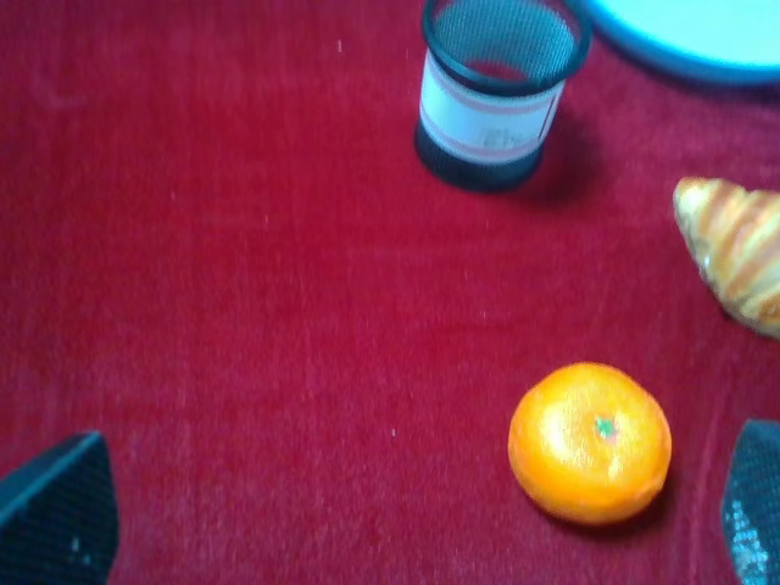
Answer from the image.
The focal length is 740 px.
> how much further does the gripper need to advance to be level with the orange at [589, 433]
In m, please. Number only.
0.175
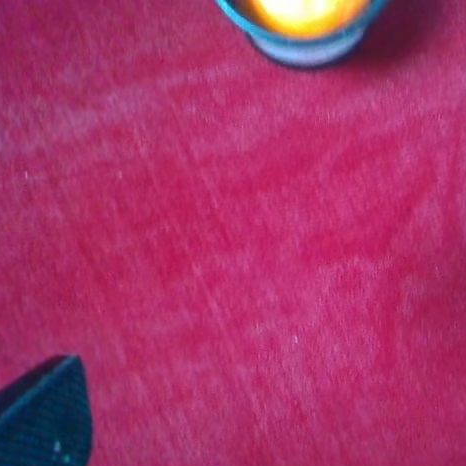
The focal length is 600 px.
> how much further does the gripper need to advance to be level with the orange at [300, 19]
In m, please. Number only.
0.229
